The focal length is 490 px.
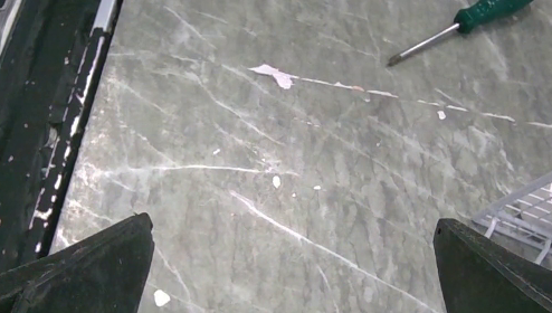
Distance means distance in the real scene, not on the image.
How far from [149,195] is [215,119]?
0.070 metres

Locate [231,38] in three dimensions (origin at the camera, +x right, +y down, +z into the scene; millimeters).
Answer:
(-33, -90, 376)

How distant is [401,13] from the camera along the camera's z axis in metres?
0.403

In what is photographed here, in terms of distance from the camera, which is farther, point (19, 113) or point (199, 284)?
point (19, 113)

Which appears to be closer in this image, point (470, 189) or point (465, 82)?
point (470, 189)

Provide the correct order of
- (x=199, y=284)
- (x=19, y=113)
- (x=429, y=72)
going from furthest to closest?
(x=429, y=72)
(x=19, y=113)
(x=199, y=284)

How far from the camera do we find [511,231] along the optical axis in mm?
342

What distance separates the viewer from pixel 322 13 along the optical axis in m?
0.393

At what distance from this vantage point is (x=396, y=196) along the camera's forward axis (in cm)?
34.6

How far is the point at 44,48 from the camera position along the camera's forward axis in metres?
0.354

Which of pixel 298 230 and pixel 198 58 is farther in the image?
pixel 198 58

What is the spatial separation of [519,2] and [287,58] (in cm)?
20.5

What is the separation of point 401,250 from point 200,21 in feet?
0.745

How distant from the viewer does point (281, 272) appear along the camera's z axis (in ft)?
1.046

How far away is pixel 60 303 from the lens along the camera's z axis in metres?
0.100

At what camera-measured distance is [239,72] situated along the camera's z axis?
367mm

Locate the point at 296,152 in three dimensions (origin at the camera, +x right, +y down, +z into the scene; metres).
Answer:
(0.015, -0.003, 0.349)

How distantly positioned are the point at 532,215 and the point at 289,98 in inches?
7.40

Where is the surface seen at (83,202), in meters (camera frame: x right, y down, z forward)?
(-0.124, 0.030, 0.321)

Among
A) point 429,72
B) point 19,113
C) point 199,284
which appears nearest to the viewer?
point 199,284

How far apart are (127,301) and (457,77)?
13.09 inches

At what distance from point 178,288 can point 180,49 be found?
0.568ft

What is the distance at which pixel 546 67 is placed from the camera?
402 mm
